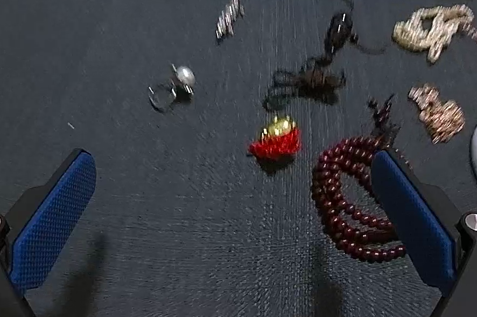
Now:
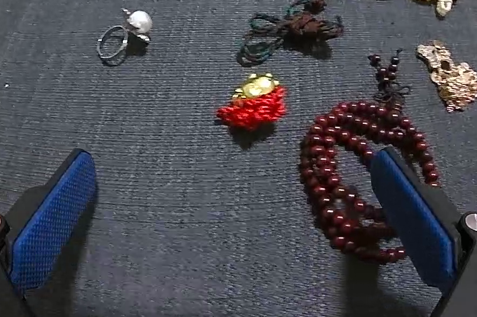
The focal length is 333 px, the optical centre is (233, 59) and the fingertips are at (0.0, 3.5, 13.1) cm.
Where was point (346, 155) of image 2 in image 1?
[348, 178]
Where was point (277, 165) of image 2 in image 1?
[295, 187]
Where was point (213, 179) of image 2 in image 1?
[246, 198]
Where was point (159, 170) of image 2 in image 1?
[204, 191]
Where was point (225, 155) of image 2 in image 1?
[255, 180]
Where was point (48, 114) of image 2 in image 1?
[111, 149]
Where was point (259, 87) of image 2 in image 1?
[280, 128]
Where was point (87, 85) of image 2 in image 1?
[142, 127]
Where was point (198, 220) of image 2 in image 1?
[235, 229]
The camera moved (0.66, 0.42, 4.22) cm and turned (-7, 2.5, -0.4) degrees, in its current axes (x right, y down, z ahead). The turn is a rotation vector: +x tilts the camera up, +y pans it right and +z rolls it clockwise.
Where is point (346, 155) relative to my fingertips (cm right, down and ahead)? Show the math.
In image 1: (348, 178)
Lens distortion: too large to triangulate
Depth by eye ≈ 12.9 cm
Right of the camera ≈ 4.7 cm
Down from the camera ≈ 4.0 cm
From the fingertips = (right, down, depth) − fingertips = (4.7, 4.0, 12.9) − (0.0, 3.5, 13.1) = (4.7, 0.5, -0.2) cm
Between the fingers? maybe
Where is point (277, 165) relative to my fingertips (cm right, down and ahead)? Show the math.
In image 1: (295, 187)
Lens distortion: too large to triangulate
Depth by eye ≈ 12.5 cm
Right of the camera ≈ 1.7 cm
Down from the camera ≈ 4.2 cm
From the fingertips = (right, down, depth) − fingertips = (1.7, 4.2, 12.5) − (0.0, 3.5, 13.1) = (1.7, 0.7, -0.6) cm
Between the fingers? yes
